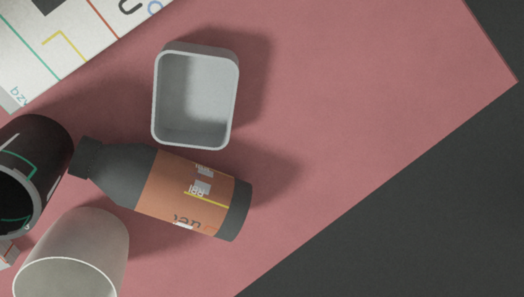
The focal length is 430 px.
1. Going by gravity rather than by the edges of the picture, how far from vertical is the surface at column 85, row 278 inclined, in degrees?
About 7 deg
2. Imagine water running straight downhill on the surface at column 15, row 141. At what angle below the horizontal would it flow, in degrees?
About 88 deg
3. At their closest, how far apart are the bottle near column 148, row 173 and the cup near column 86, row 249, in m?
About 0.032 metres
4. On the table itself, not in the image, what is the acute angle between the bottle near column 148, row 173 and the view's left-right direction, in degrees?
About 26 deg
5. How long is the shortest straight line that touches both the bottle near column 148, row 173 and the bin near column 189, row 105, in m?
About 0.008 metres
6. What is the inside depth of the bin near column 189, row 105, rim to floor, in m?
About 0.022 metres
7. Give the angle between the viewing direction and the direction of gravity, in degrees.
About 28 deg
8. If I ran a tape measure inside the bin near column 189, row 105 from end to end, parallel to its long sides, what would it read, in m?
About 0.065 metres
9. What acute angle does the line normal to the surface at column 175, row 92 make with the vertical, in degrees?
About 0 deg
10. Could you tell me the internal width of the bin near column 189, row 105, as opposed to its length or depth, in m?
About 0.051 metres
